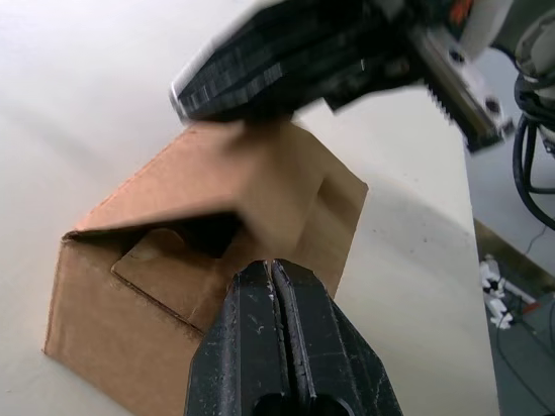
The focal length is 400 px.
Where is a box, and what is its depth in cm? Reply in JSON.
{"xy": [233, 196], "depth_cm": 10.6}
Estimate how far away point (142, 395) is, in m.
0.116
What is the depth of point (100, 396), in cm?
12.3
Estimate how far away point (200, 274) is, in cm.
10.9
